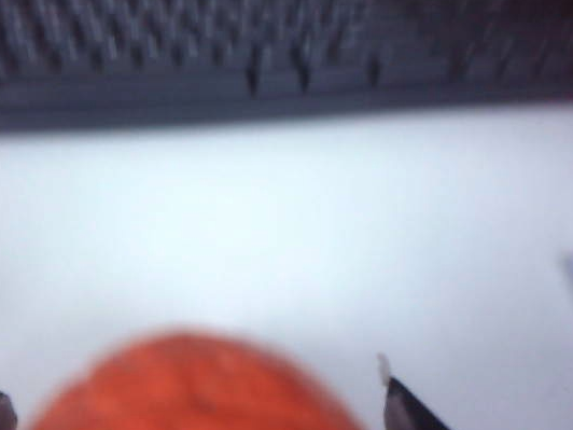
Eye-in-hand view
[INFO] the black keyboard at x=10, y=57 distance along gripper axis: 17 cm
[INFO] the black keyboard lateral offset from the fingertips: 10 cm to the left
